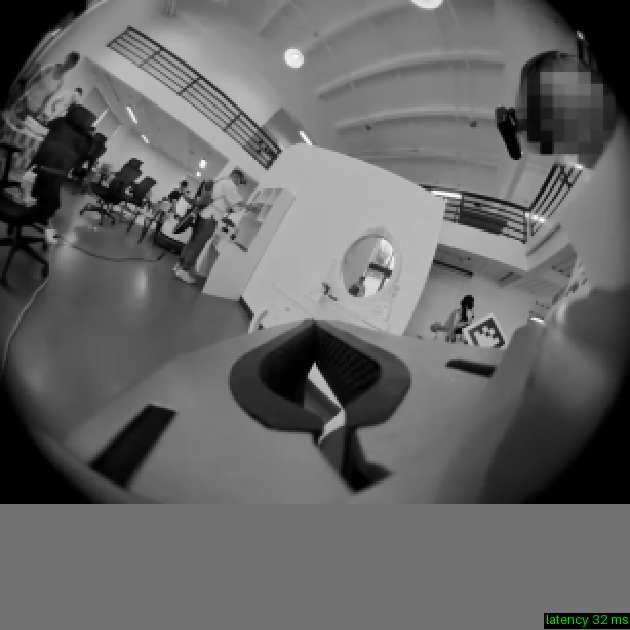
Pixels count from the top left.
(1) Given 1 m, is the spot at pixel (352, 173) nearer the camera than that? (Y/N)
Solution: N.
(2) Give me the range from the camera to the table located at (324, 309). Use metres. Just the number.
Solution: 1.2
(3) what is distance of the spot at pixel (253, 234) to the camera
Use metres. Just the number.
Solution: 2.4
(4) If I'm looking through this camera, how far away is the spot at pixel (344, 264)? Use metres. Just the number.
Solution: 1.4
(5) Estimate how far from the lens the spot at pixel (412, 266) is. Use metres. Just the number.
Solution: 1.0
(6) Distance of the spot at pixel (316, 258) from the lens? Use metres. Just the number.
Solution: 1.6
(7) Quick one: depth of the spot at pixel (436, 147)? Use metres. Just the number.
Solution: 3.7
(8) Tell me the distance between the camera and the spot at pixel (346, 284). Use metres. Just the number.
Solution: 1.3
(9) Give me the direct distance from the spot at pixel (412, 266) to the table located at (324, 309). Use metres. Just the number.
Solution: 0.8
